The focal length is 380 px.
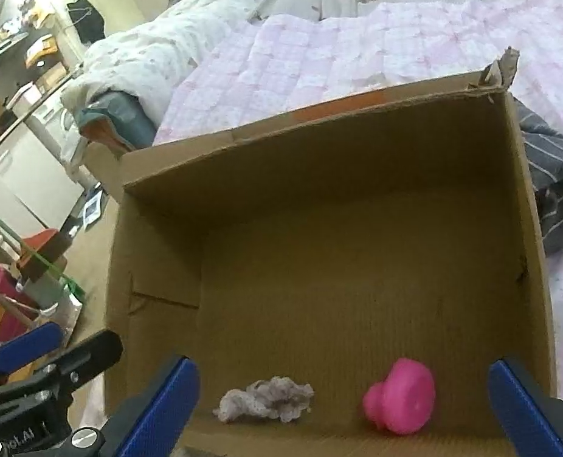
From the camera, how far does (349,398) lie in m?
0.240

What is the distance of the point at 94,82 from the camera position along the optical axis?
56.7 cm

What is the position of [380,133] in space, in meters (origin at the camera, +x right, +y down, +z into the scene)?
(0.055, -0.055, 0.204)

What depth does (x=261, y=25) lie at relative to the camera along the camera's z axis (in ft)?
2.744

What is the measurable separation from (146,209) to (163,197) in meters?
0.023

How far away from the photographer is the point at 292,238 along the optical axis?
31.2 centimetres

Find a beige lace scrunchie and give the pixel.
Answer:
(267, 398)

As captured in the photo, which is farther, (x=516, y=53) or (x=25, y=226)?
(x=25, y=226)

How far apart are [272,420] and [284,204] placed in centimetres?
17.1

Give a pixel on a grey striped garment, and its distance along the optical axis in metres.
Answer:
(557, 188), 0.220 metres

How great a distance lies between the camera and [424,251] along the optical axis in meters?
0.250

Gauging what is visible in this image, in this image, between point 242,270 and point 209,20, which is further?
point 209,20

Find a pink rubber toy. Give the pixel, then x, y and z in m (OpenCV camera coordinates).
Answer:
(402, 397), at (0.068, 0.098, 0.193)

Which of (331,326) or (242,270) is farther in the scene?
(242,270)

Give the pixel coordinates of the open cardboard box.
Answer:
[529, 224]

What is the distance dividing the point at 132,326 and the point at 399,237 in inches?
8.56

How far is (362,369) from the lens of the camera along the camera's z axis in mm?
244

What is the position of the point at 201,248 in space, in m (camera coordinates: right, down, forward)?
(-0.079, 0.019, 0.360)

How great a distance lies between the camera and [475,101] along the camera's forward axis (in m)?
0.163

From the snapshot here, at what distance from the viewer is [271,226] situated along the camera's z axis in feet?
1.069

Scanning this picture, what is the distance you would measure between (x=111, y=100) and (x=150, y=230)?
374 mm
